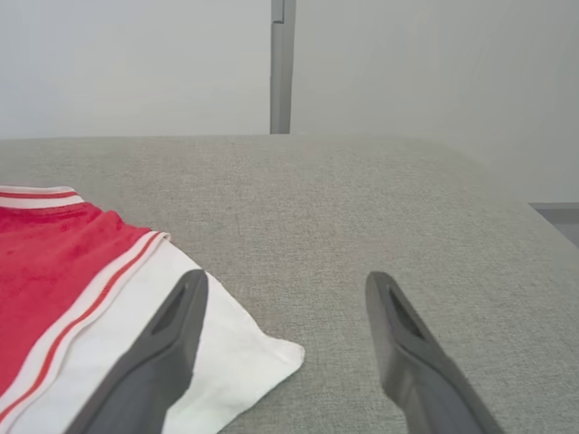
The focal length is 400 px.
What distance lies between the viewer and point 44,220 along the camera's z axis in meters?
0.271

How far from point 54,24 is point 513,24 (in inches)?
26.43

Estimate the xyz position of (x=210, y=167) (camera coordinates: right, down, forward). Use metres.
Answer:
(-0.071, -0.045, 0.359)

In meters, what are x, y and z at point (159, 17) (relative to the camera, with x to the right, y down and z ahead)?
(-0.175, -0.268, 0.527)

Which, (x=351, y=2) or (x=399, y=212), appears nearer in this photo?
(x=399, y=212)

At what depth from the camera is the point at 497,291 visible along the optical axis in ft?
0.866

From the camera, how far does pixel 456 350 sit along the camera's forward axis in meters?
0.221

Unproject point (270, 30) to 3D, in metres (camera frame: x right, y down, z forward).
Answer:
(-0.026, -0.264, 0.561)

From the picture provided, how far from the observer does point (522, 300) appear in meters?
0.260

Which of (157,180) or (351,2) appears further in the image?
(351,2)

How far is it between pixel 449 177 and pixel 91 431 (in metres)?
0.386

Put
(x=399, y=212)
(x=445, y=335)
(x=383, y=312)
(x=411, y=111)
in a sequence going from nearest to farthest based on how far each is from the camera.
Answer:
1. (x=383, y=312)
2. (x=445, y=335)
3. (x=399, y=212)
4. (x=411, y=111)

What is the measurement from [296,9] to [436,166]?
32.3 centimetres

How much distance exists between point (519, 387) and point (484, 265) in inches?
3.71

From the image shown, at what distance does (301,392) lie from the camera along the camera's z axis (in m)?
0.193

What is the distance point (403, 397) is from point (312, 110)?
24.78 inches

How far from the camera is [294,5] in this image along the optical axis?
0.559 metres

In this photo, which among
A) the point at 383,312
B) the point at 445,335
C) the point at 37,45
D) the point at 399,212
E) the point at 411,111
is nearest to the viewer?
the point at 383,312

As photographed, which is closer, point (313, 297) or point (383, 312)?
point (383, 312)

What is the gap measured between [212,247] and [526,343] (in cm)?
19.8

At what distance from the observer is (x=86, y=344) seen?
7.81 inches

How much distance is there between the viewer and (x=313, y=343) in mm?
214

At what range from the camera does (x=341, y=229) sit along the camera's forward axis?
0.296 meters
